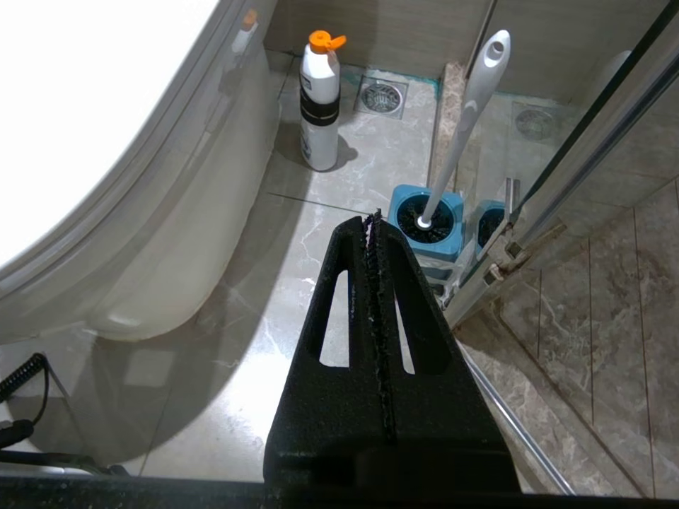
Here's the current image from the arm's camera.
Input: Does the floor drain @ (380, 97) or the orange cap @ (320, 42) sit farther from the camera?
Output: My answer is the floor drain.
Input: Does the spot at (430, 194) or the toilet brush @ (469, 114) sit farther from the camera?
Output: My answer is the spot at (430, 194).
Input: Does the spot at (448, 89) or the spot at (30, 424) sit farther from the camera?
Output: My answer is the spot at (448, 89).
Input: Does the spot at (660, 441) or the spot at (663, 35) sit farther from the camera?
Output: My answer is the spot at (660, 441).
Input: Does the spot at (641, 421) or the spot at (100, 181) sit farther from the camera?
Output: My answer is the spot at (641, 421).
Input: What is the distance between the orange cap @ (320, 42) and the toilet brush @ (469, 114), measured point to point? Roughly is fine.
Output: The distance is about 0.27 metres.
